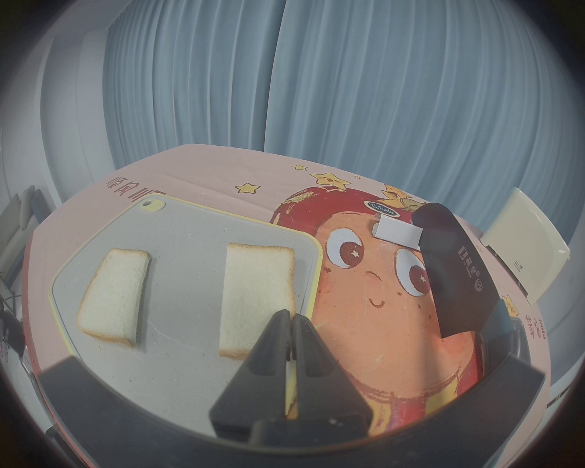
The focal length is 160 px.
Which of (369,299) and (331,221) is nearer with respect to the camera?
(369,299)

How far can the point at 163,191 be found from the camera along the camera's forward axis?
0.199 m

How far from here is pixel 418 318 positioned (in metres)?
0.102

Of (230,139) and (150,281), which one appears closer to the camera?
(150,281)

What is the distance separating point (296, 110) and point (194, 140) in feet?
2.764

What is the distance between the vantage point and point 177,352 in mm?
66

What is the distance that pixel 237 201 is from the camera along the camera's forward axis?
19.6cm

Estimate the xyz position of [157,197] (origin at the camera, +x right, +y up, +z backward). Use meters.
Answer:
(-0.192, 0.053, -0.180)

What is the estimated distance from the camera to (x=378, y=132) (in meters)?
0.622

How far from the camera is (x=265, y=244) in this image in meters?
0.143

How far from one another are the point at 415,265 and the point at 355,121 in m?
0.769

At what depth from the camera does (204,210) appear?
17.0 cm

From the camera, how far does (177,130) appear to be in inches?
38.51

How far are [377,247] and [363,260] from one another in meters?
0.032

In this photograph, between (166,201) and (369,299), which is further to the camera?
(166,201)

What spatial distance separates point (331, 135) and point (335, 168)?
1.711ft

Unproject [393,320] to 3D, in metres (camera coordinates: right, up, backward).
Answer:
(0.078, -0.067, -0.101)

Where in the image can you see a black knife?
(455, 274)
